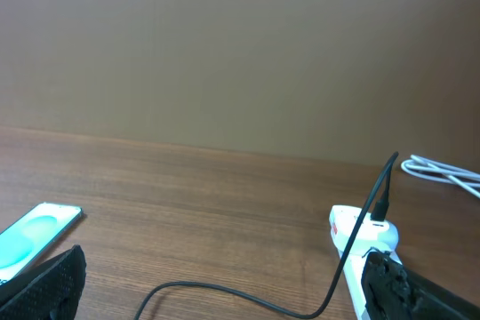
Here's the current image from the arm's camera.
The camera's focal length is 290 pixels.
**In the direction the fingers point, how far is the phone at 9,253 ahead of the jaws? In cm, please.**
17.5 centimeters from the fingertips.

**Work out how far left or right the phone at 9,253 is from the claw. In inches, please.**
My estimate is 9.6 inches left.

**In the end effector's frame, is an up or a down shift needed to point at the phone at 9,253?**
It's down.

